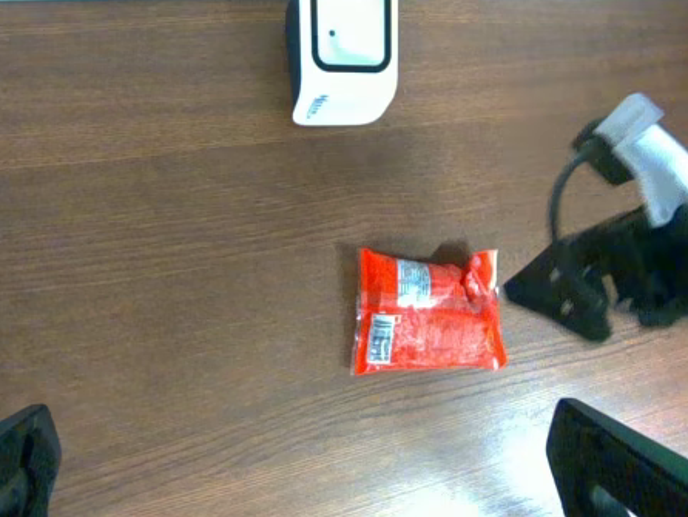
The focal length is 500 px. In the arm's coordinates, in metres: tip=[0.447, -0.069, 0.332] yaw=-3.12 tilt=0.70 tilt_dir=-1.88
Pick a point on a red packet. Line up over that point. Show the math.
Red packet: pixel (426, 304)
Where the gripper would land: (197, 368)
Offset right in the picture ≈ 0.195 m
Offset up in the picture ≈ 0.059 m
Picture right, in the arm's axes = (cos(yaw), sin(yaw)) = (cos(-3.12), sin(-3.12)) = (-1.000, -0.022)
Picture up, in the arm's axes = (-sin(yaw), cos(yaw)) = (0.022, -1.000)
Move = offset right × picture right + offset up × picture up = 0.195 × (-1.000, -0.022) + 0.059 × (0.022, -1.000) = (-0.194, -0.063) m
Goal = tip + move = (0.447, -0.069) + (-0.194, -0.063) = (0.253, -0.132) m
Distance to move = √((-0.194)² + (-0.063)²) = 0.204 m
Lined up already (within 0.02 m)? 0.204 ≥ 0.02, so no
